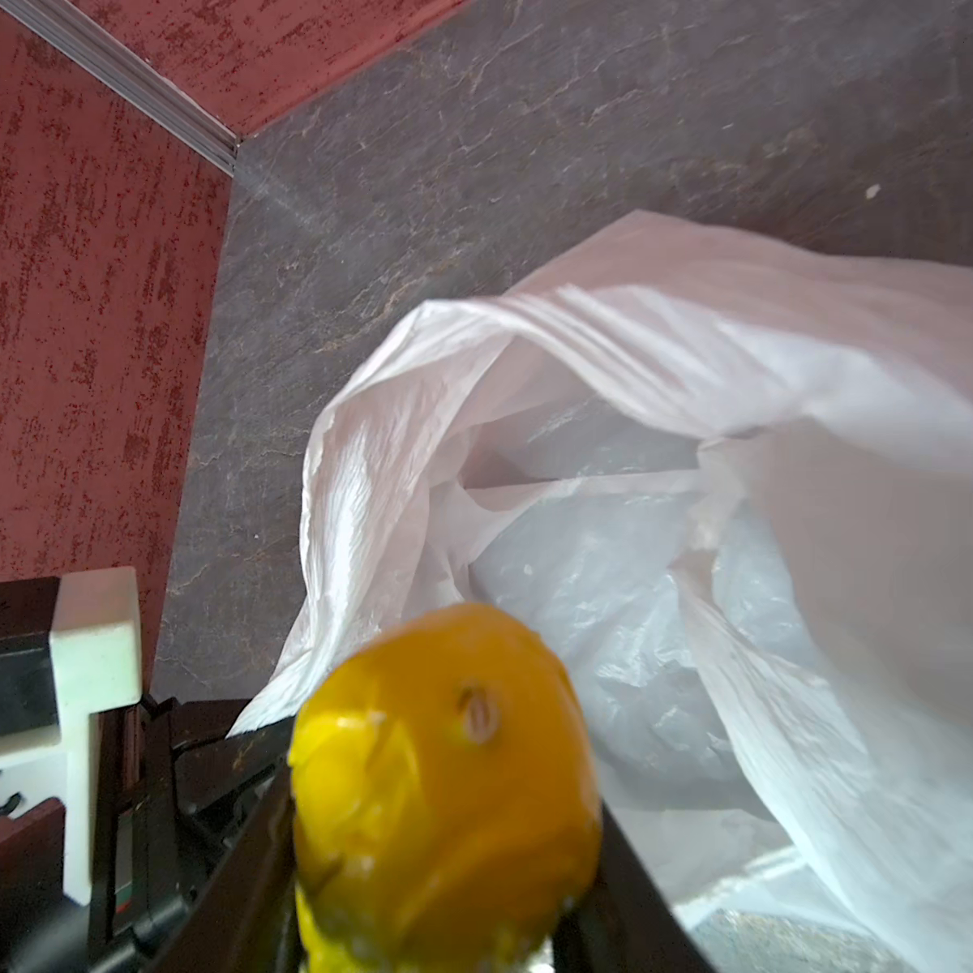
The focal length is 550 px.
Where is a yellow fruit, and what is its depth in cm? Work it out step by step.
Location: (444, 788)
Endpoints: (294, 799), (595, 779)
Size in the image = √((595 - 294)² + (799 - 779)²) = 302 px
Real size ≈ 3.9 cm
Depth = focal length · real size / size in the image = 550 · 3.9 / 302 = 7.1 cm
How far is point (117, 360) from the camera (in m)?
0.677
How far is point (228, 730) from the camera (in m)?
0.191
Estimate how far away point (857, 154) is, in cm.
31.1
